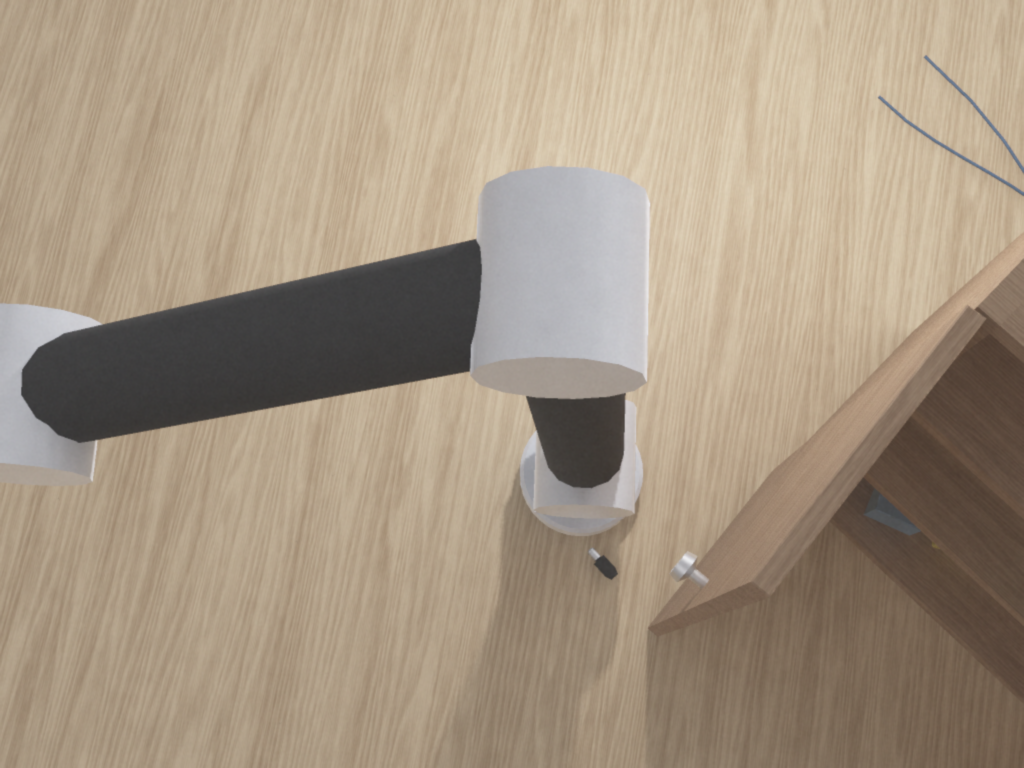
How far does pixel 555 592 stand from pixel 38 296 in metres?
0.667

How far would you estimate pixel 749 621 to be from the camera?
52.83 inches

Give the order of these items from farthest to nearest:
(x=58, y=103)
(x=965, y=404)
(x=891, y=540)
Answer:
(x=58, y=103), (x=891, y=540), (x=965, y=404)

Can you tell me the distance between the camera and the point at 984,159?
1.460 meters

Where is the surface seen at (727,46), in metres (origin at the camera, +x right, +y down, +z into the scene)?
(0.254, -0.398, 1.495)

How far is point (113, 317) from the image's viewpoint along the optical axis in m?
1.424

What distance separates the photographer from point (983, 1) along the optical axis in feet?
4.943

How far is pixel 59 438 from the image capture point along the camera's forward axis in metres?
0.848

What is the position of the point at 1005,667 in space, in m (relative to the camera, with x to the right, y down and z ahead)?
(0.510, 0.293, 1.312)

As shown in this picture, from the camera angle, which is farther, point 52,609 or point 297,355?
point 52,609

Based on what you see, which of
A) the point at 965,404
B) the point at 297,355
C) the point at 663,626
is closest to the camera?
the point at 297,355

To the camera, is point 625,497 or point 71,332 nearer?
point 71,332

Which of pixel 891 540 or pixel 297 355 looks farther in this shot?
pixel 891 540

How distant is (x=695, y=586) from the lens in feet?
3.711

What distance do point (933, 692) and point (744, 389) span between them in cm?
37.3

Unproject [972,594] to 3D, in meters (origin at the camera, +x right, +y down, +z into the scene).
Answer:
(0.482, 0.220, 1.329)

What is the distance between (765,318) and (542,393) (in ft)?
2.362

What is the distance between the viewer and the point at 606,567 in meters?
1.341

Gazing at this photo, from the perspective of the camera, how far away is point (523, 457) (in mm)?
1351

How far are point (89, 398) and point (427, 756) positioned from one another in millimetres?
647

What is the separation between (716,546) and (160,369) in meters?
0.673

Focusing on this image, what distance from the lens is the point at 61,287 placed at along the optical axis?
1432 millimetres

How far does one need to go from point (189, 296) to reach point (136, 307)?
60 millimetres
